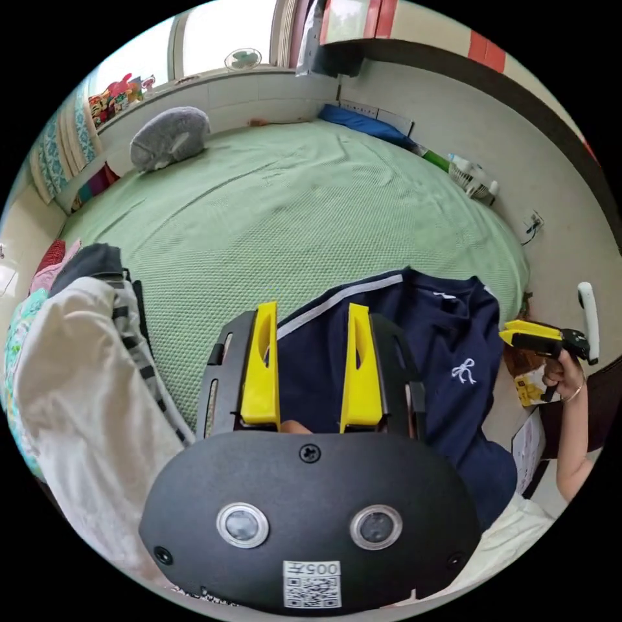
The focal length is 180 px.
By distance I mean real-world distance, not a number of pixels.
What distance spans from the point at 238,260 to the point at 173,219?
27.0 cm

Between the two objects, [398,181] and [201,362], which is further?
[398,181]

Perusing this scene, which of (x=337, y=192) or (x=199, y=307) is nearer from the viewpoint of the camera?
(x=199, y=307)

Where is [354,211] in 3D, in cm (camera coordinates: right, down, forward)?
(10.0, -25.1, 39.3)

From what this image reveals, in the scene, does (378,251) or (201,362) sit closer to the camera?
(201,362)

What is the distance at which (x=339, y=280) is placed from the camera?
0.319m

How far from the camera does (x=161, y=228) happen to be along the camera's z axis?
1.100 feet

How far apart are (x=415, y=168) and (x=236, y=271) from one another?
2.947 feet

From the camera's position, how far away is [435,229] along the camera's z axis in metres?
0.408

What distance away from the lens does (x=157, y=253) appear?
0.303m

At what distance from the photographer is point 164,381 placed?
219 mm

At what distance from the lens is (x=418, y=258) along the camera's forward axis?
0.362 meters

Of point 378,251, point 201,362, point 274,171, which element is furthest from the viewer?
point 274,171

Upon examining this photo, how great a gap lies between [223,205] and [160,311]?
299 millimetres

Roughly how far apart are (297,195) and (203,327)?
372mm

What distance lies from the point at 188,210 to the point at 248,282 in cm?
31.9

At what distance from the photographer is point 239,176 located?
447 mm

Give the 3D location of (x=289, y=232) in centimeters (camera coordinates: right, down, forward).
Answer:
(-4.9, -17.2, 35.3)

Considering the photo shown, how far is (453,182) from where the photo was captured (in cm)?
60.4

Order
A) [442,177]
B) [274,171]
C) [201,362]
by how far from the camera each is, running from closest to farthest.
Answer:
[201,362]
[274,171]
[442,177]

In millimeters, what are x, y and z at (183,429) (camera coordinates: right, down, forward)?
(-160, 140, 164)

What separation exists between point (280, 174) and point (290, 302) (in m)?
0.439

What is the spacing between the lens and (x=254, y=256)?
0.321 metres
